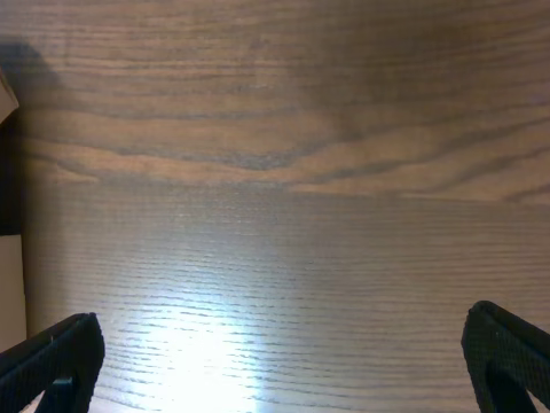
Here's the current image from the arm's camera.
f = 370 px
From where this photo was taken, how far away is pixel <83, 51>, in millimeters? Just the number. 268
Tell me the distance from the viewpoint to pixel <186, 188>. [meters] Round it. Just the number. 0.26
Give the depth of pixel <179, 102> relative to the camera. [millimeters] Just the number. 263
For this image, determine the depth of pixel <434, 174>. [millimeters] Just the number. 247
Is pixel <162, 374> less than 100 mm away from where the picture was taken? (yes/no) no
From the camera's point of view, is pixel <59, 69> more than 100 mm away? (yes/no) yes
